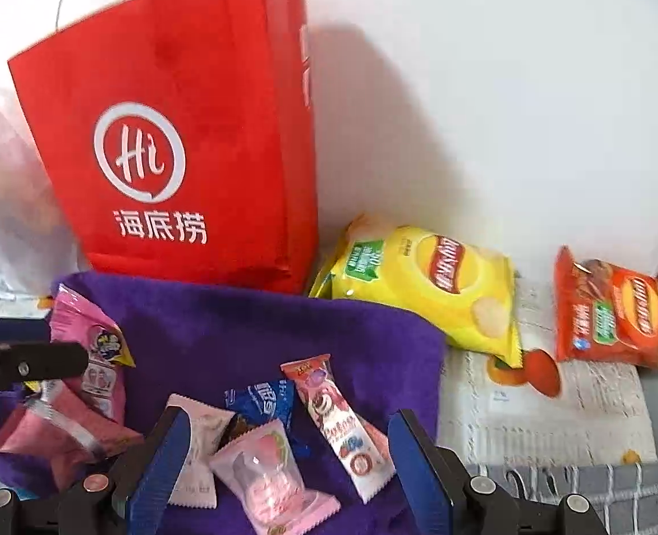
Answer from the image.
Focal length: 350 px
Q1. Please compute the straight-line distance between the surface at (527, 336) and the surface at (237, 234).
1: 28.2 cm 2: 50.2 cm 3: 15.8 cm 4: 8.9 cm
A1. 1: 28.2 cm

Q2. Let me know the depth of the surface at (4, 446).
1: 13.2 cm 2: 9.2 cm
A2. 1: 13.2 cm

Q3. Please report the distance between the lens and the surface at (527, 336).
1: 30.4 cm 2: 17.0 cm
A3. 1: 30.4 cm

